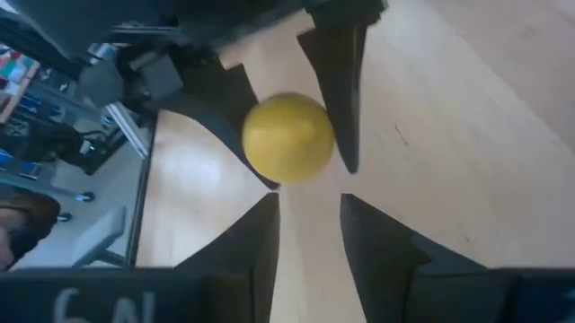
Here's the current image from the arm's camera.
Depth of the point at (x=437, y=256) from the viewer?
Answer: It's 6.2 cm away.
Depth of the point at (x=377, y=285) from the viewer?
Answer: It's 7.9 cm away.
Depth of the point at (x=543, y=247) from the viewer?
Answer: It's 14.8 cm away.
Depth of the point at (x=446, y=87) from the viewer?
Answer: It's 21.7 cm away.
Depth of the point at (x=521, y=56) from the viewer?
Answer: It's 19.1 cm away.
Depth of the point at (x=513, y=70) from the viewer?
Answer: It's 19.0 cm away.
Depth to the point at (x=462, y=100), please.
Answer: Its depth is about 20.5 cm.
In the actual world, the point at (x=462, y=100) is how far from the point at (x=437, y=256)?
Answer: About 18.1 cm apart.
